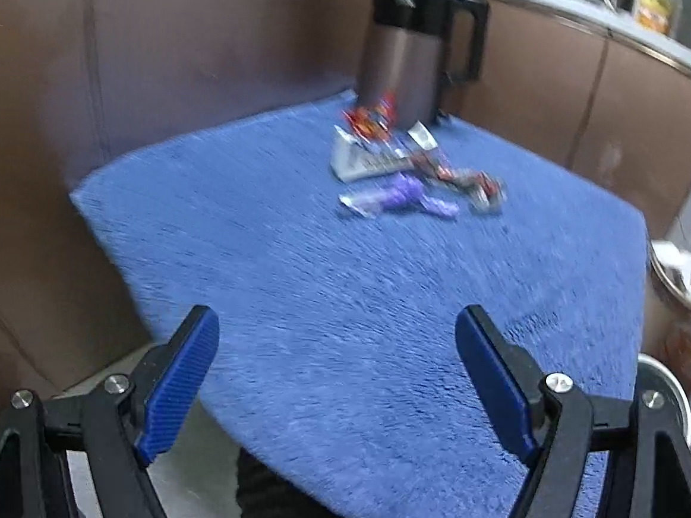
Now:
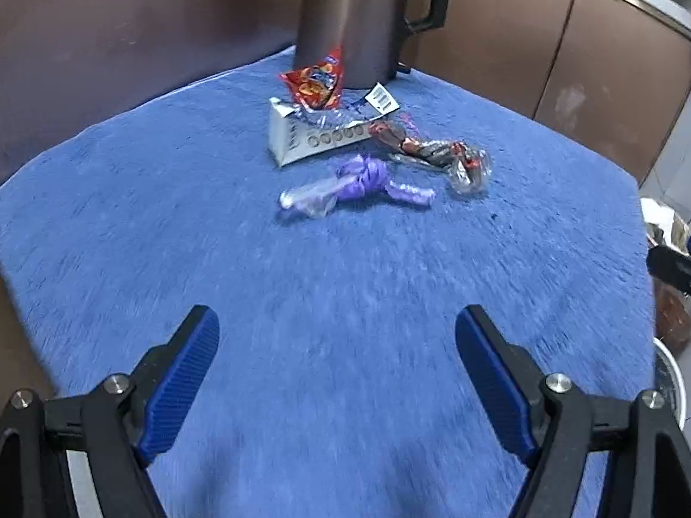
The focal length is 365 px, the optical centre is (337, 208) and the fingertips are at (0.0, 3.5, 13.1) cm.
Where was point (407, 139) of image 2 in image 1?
[440, 168]
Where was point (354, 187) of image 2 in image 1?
[398, 198]
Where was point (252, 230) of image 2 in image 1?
[316, 220]
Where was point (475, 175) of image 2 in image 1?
[494, 199]
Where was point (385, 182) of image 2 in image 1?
[421, 197]
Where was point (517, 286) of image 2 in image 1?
[518, 278]
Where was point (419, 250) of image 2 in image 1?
[442, 246]
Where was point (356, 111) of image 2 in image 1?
[402, 145]
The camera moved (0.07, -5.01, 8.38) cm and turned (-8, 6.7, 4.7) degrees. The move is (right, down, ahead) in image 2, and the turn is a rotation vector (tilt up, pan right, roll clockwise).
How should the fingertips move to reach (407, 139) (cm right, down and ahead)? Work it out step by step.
Same point in image 1: (440, 168)
Lens distortion: small
Corrected for the turn = (440, 168) rotated by (8, -6.7, -4.7) degrees = (392, 110)
Parallax in y = 110 − 139 = -29 px
Pixels from centre = 110 − 208 = -98 px
Depth = (focal length × move down − pixels from centre × move ahead) / parallax = (365 × (-5.01) − (-98) × 8.38) / (-29) = (-1828.65 − (-821.24)) / (-29) = -1007.41 / (-29) = 34.7 cm
Right of the camera ≈ 6.8 cm
Down from the camera ≈ -6.7 cm
Offset = (right, down, depth) − fingertips = (6.8, -6.7, 34.7) − (0.0, 3.5, 13.1) = (6.8, -10.2, 21.6) cm
Would closing now pinch that exact spot? no
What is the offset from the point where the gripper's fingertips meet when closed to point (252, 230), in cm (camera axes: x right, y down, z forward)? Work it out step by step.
Same point in image 1: (316, 220)
Lens distortion: small
Corrected for the turn = (316, 220) rotated by (8, -6.7, -4.7) degrees = (271, 172)
Parallax in y = 172 − 230 = -58 px
Pixels from centre = 172 − 208 = -36 px
Depth = (focal length × move down − pixels from centre × move ahead) / parallax = (365 × (-5.01) − (-36) × 8.38) / (-58) = (-1828.65 − (-301.68)) / (-58) = -1526.97 / (-58) = 26.3 cm
Right of the camera ≈ -6.3 cm
Down from the camera ≈ 1.6 cm
Offset = (right, down, depth) − fingertips = (-6.3, 1.6, 26.3) − (0.0, 3.5, 13.1) = (-6.3, -1.9, 13.2) cm
Would closing now pinch that exact spot? no
